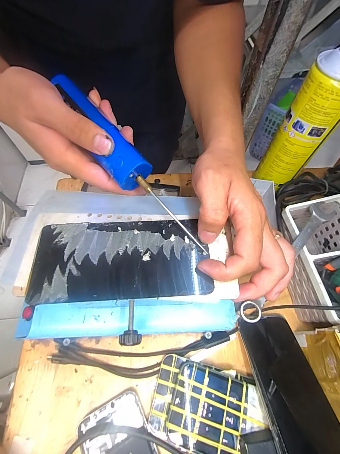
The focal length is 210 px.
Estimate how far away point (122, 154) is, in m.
0.19
